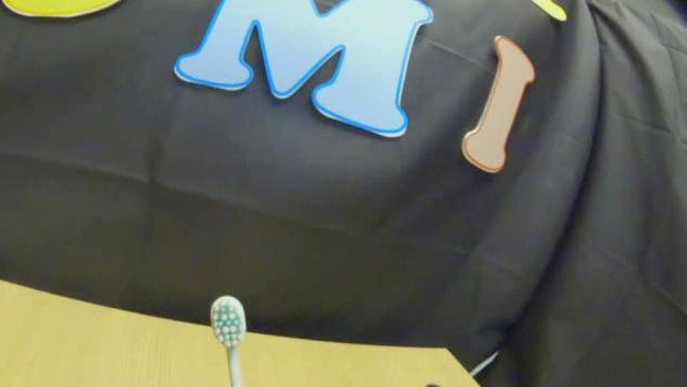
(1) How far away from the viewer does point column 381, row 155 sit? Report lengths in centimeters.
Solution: Roughly 68.8 cm from the viewpoint.
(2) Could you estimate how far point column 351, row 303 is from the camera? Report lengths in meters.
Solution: Close to 0.727 m.
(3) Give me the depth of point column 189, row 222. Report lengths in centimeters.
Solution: Close to 56.4 cm.
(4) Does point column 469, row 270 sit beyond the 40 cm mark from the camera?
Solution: Yes
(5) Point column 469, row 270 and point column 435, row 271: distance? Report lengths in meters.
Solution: Estimated: 0.118 m.
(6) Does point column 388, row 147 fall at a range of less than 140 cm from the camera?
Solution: Yes
